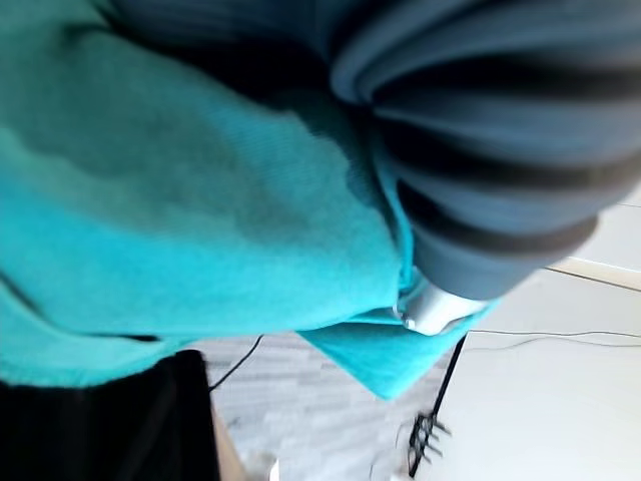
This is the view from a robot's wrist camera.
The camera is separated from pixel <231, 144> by 79mm.
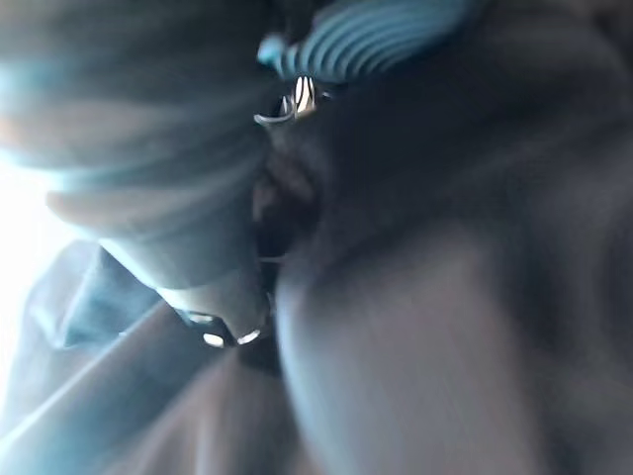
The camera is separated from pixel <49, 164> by 103mm.
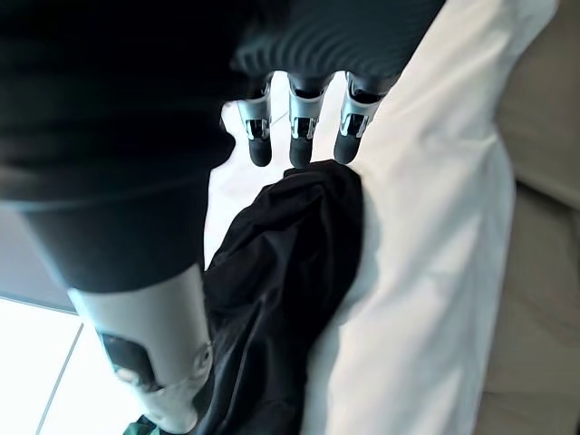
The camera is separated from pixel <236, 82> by 64mm.
